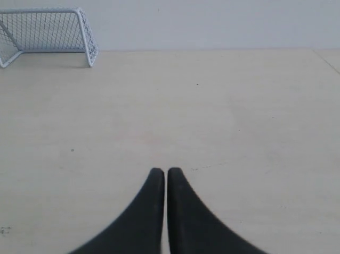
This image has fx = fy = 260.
Operator: need distance the whole goal at (48, 35) to the spot at (138, 10)
[A] 69.0 cm
[B] 47.3 cm
[C] 32.4 cm
[D] 22.2 cm
Robot: [D]
Operator: What's the camera depth reading for the whole goal at (48, 35)?
[A] 114.7 cm
[B] 61.7 cm
[C] 213.5 cm
Robot: [B]
Operator: What depth does the camera see the spot at (138, 10) at?
[A] 105.5 cm
[B] 59.1 cm
[C] 188.6 cm
[D] 336.8 cm
Robot: [B]
Operator: Find how much deeper the spot at (284, 103) is than the spot at (45, 161) in this image.
[A] 3.4 cm
[B] 18.3 cm
[C] 6.0 cm
[D] 10.5 cm
Robot: [D]
Operator: How far away does the spot at (289, 100) sit from the point where this was shot?
[A] 48.1 cm
[B] 26.8 cm
Robot: [A]
Operator: In terms of distance to the camera, which is greater: the spot at (55, 106) or the spot at (23, 227)?
[A] the spot at (23, 227)
[B] the spot at (55, 106)
Robot: [B]
Operator: At what distance from the camera does the spot at (31, 224) appear?
[A] 72.3 cm
[B] 46.3 cm
[C] 29.6 cm
Robot: [C]
